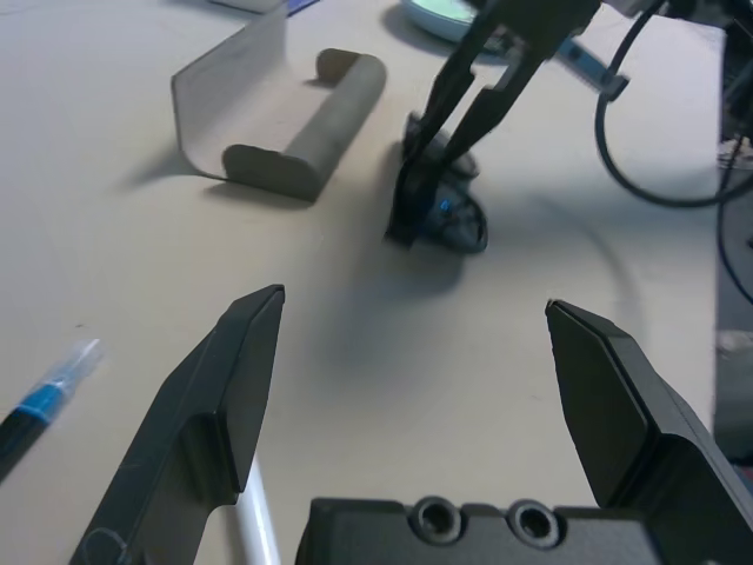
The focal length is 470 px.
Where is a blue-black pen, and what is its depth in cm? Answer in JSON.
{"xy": [25, 424], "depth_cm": 18.0}
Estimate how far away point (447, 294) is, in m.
0.264
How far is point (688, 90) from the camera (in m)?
0.446
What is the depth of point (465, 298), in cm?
26.3
